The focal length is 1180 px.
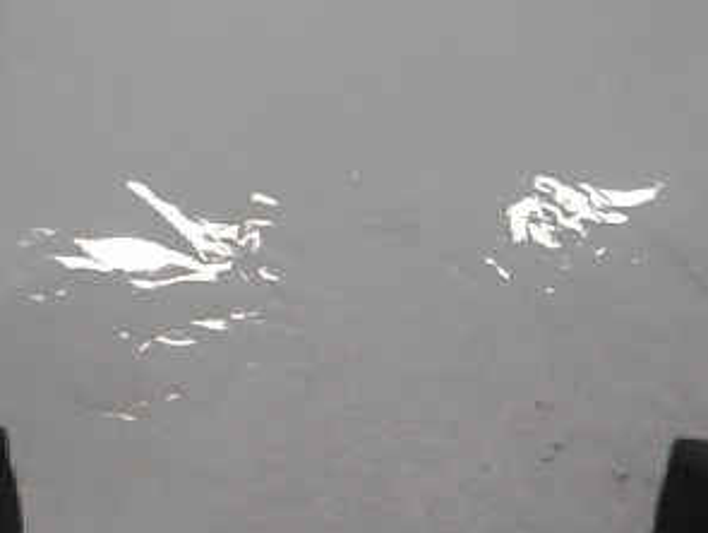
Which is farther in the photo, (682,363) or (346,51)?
(682,363)

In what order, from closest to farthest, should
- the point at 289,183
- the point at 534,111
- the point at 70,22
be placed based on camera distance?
the point at 70,22, the point at 289,183, the point at 534,111

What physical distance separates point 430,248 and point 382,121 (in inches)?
1.13

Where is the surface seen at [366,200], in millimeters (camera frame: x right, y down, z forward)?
(2, -14, 241)

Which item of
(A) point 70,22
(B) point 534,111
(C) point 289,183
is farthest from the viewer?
(B) point 534,111

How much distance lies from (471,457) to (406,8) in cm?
9.5

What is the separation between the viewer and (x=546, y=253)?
0.258 metres

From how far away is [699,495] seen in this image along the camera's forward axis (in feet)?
0.344

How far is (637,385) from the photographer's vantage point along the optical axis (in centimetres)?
26.9

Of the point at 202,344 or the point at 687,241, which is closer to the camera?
the point at 202,344

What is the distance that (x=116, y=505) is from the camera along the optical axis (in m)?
0.225

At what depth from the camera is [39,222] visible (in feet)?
0.705

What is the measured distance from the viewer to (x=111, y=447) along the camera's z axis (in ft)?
0.734

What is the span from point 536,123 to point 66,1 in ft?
0.338

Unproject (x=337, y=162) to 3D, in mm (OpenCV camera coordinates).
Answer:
(-3, -21, 238)

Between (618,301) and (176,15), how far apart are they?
0.117m

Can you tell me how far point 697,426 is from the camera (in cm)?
27.7

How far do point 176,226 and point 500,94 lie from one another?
0.076 meters

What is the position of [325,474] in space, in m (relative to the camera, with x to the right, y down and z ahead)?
(-0.006, 0.042, 0.242)

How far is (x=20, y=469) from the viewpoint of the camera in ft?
0.354

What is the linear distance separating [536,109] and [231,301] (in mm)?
79

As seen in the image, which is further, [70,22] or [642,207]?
[642,207]

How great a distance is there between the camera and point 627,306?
26.7cm
